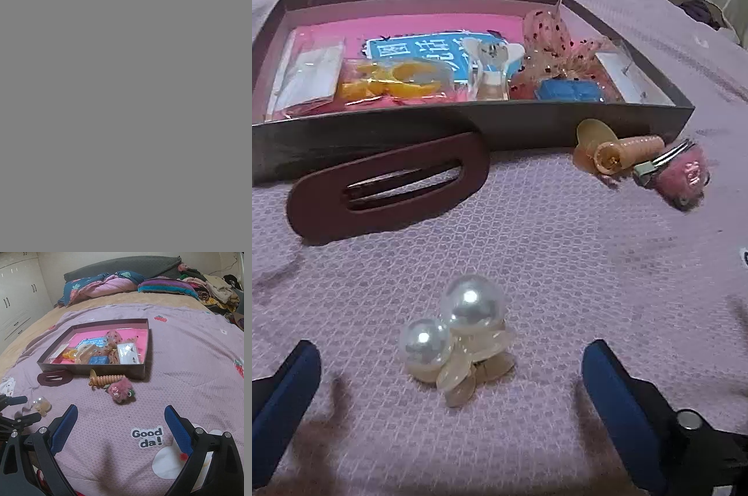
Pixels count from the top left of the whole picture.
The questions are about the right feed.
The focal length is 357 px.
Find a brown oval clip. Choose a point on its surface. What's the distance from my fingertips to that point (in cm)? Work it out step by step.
Where the fingertips would meet: pixel (447, 345), depth ~ 13.1 cm
Brown oval clip: pixel (311, 208), depth ~ 14.7 cm
Forward = object depth - fingertip depth = 14.7 - 13.1 = 1.6 cm
Right of the fingertips ~ -6.0 cm
Down from the fingertips ~ -5.4 cm
Distance = sqrt(forward**2 + right**2 + down**2) = sqrt(1.6**2 + (-6.0)**2 + (-5.4)**2) = 8.2 cm
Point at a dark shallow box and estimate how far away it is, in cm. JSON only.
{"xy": [536, 126], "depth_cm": 18.6}
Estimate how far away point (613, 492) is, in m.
0.110
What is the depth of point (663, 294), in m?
0.160
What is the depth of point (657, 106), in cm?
19.1
